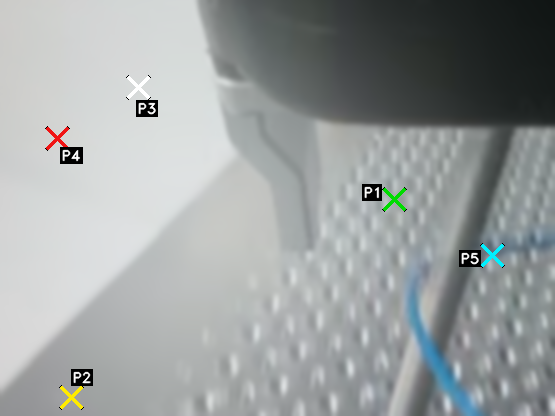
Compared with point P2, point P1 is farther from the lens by 13 cm.
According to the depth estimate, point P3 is 140 cm from the camera.
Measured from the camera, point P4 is 152 cm away.
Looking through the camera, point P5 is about 41 cm away.
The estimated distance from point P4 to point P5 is 122 cm.
